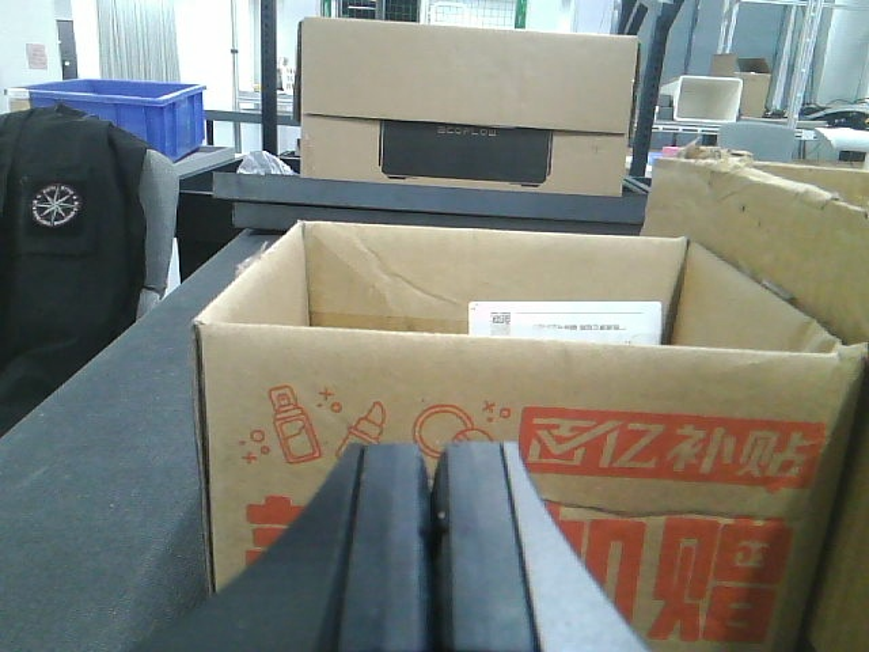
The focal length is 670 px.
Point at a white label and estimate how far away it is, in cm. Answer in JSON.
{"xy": [564, 322], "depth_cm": 34.3}
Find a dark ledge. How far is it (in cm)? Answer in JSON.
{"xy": [435, 209], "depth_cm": 92.1}
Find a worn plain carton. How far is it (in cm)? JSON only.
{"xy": [761, 231], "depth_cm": 28.4}
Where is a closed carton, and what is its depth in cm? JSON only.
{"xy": [469, 82], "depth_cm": 91.1}
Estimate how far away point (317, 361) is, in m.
0.20
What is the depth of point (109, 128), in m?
1.05
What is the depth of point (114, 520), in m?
0.35
